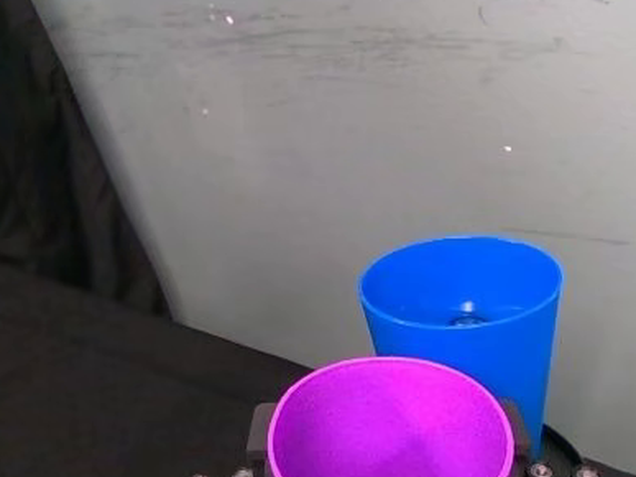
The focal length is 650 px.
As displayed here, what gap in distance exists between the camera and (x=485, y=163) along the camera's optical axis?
63.6cm

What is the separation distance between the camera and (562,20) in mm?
521

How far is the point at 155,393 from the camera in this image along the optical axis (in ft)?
1.548

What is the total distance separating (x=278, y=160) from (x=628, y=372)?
463mm

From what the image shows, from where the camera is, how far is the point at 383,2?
1.997ft

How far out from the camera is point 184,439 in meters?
0.426

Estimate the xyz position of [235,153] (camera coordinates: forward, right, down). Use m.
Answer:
(0.847, -0.107, -0.111)

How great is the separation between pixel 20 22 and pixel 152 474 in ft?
2.145

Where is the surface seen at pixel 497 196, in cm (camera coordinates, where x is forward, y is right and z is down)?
(64.8, 18.1, -4.3)

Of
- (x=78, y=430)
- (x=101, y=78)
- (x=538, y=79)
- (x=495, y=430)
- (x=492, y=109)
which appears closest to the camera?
(x=495, y=430)

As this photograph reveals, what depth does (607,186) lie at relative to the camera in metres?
0.573

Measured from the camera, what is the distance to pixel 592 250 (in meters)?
0.615

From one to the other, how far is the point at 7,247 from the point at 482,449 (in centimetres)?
80.1

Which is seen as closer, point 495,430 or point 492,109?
point 495,430

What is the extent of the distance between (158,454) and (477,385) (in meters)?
0.318

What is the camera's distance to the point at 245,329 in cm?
105.9

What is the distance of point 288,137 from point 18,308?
1.137 feet

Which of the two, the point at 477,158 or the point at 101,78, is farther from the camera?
the point at 101,78

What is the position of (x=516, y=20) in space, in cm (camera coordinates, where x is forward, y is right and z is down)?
(54.3, 17.1, -18.8)

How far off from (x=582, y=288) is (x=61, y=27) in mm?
778

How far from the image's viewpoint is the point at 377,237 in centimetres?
77.6

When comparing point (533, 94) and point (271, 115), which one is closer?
point (533, 94)

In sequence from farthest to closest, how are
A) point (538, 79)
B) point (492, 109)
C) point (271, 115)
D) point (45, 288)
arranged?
1. point (271, 115)
2. point (45, 288)
3. point (492, 109)
4. point (538, 79)
